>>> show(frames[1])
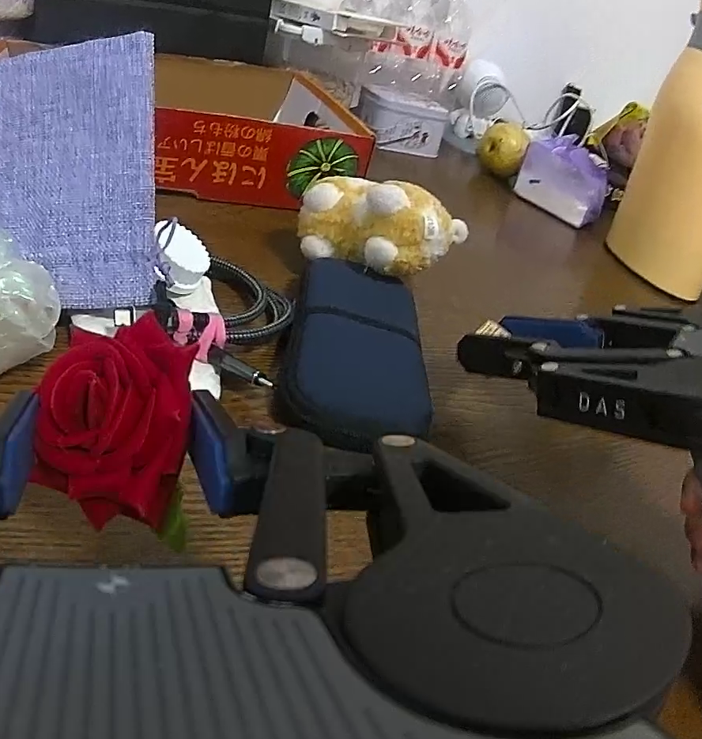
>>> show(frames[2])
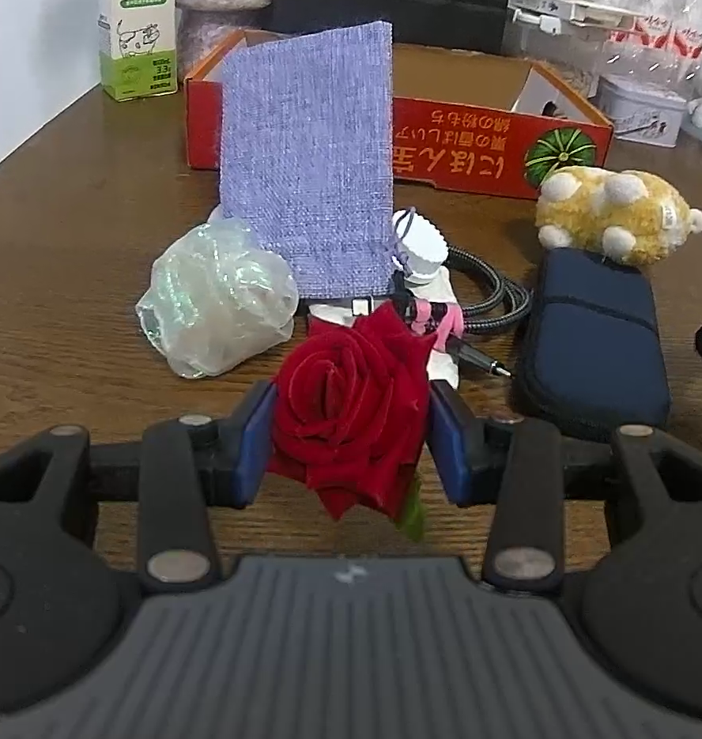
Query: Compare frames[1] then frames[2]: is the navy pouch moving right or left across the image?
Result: right
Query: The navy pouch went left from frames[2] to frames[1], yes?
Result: yes
